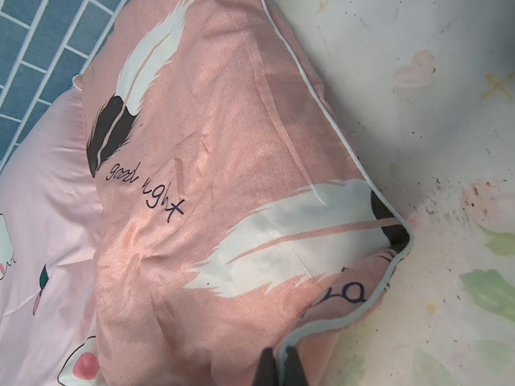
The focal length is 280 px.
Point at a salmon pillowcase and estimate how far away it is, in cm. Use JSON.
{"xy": [253, 244], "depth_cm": 22.7}
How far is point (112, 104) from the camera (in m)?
0.440
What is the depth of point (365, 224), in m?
0.213
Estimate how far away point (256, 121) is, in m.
0.260
